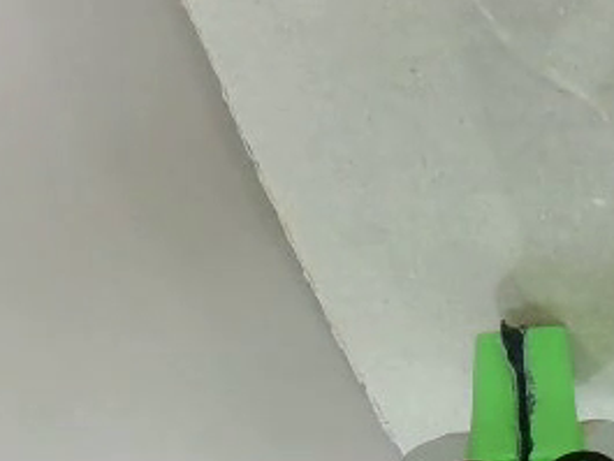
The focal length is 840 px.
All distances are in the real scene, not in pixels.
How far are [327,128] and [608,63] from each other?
0.146ft

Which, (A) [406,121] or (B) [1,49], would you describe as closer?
(A) [406,121]

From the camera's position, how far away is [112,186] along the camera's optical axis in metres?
0.236

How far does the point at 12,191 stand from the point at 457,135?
16.4 cm

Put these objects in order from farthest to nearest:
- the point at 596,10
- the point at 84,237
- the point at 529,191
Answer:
the point at 84,237, the point at 529,191, the point at 596,10

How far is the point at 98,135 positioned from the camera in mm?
226

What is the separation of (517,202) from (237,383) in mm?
168

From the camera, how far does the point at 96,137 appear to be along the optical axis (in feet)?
0.744

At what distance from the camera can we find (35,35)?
212 mm

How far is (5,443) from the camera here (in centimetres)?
31.7

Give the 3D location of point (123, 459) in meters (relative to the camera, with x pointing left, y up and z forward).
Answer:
(0.071, -0.087, 0.309)

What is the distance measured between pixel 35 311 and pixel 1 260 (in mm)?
21

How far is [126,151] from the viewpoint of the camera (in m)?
0.228

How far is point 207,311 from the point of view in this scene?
257 millimetres

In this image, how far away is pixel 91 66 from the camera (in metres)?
0.214

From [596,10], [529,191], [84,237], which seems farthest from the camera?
[84,237]

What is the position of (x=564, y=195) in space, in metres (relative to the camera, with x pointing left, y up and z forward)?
(-0.038, 0.005, 0.121)

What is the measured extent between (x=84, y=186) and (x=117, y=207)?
0.44 inches

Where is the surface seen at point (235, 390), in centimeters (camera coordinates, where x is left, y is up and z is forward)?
(2.5, -5.3, 27.6)

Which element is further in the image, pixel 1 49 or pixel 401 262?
pixel 1 49

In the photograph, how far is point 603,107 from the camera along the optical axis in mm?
109

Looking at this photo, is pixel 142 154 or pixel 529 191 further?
pixel 142 154
